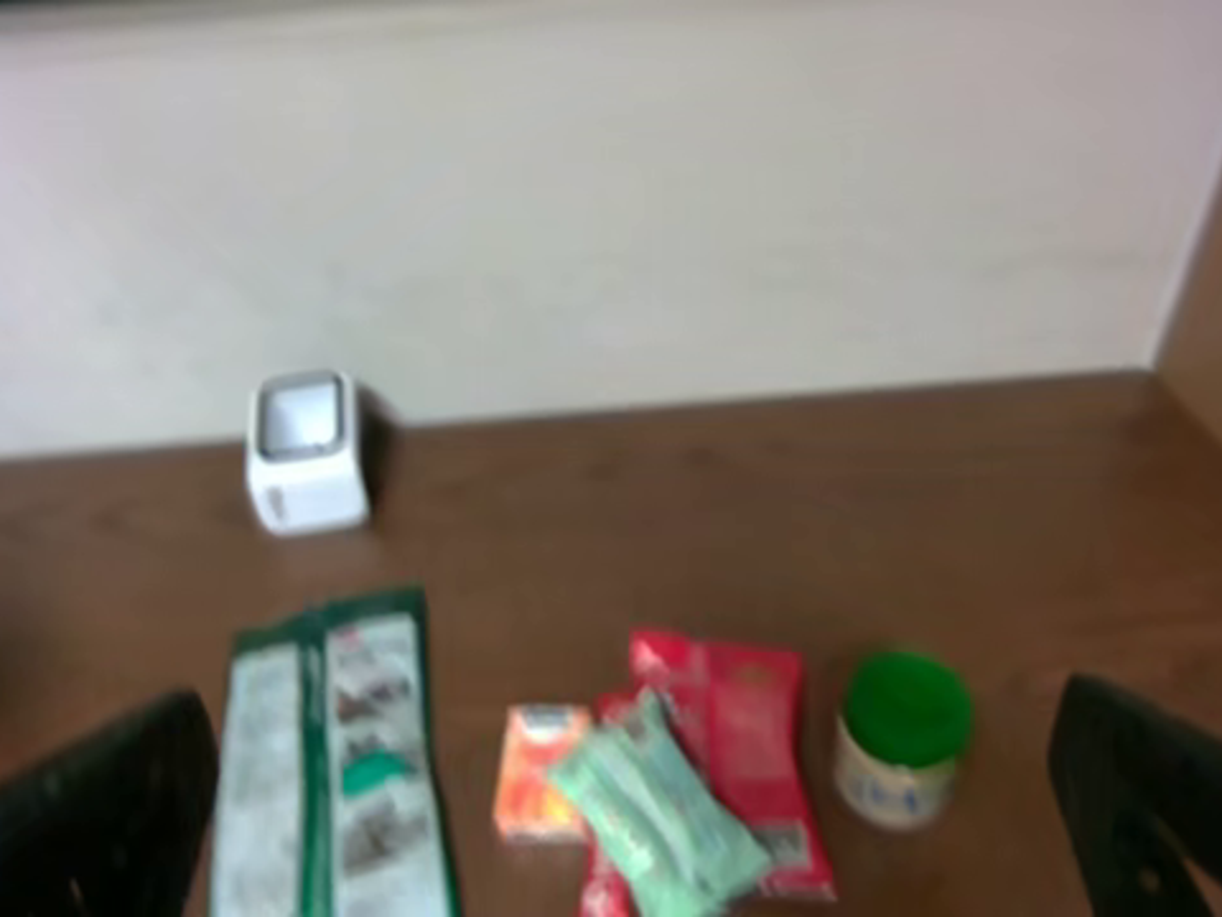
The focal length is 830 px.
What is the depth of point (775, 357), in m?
0.780
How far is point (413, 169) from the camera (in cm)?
65.1
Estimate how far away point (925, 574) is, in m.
0.625
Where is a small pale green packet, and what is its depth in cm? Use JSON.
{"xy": [688, 857], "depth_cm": 42.1}
